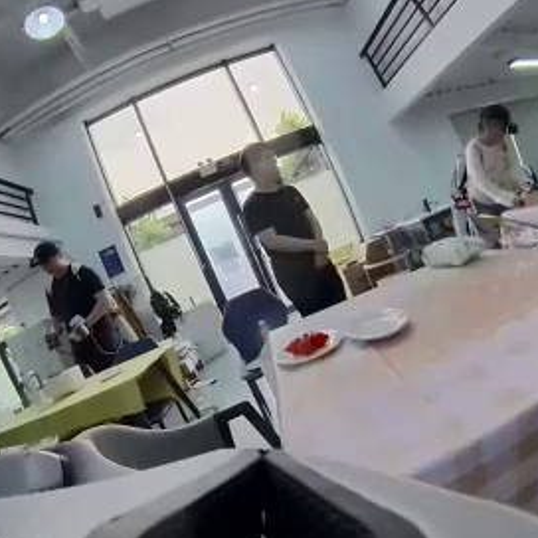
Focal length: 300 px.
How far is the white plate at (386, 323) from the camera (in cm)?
59.0
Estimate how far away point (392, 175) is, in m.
4.366
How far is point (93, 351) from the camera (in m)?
1.985
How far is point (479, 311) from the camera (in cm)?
44.1
